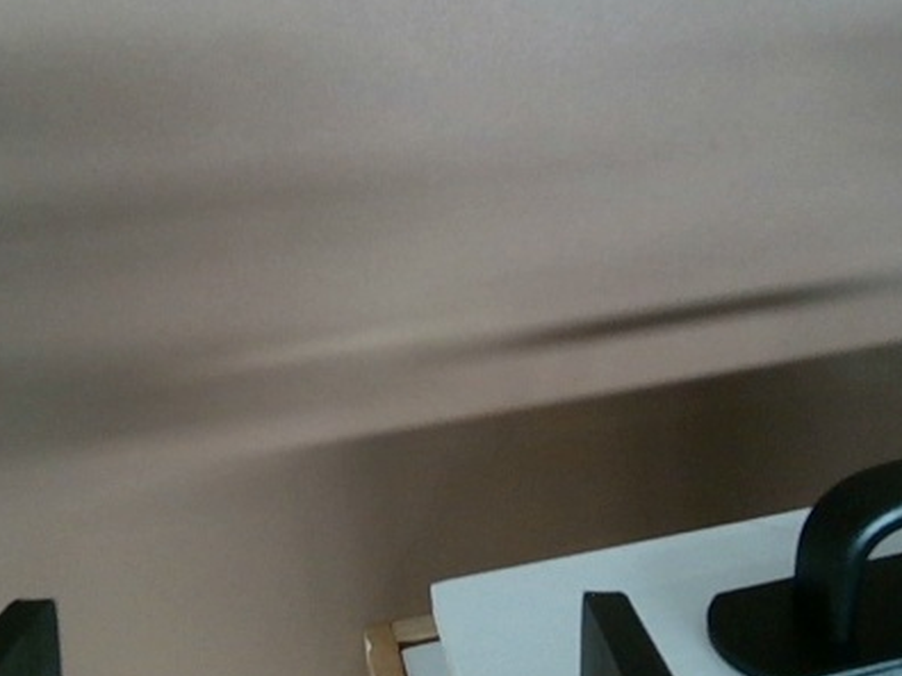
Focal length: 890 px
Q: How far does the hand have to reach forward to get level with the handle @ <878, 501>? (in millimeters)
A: 25 millimeters
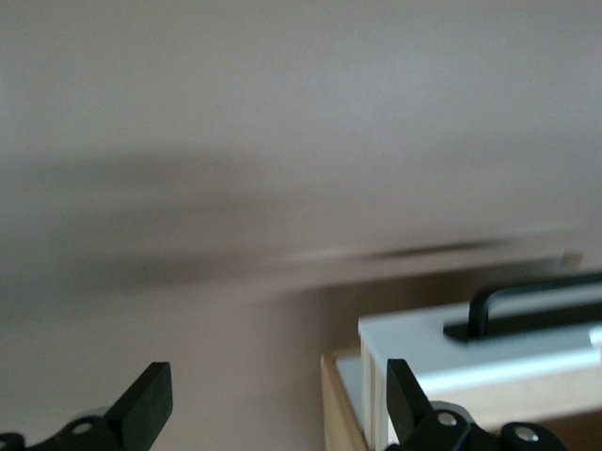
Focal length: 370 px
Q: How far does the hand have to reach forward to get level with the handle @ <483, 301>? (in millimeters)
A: 107 millimeters
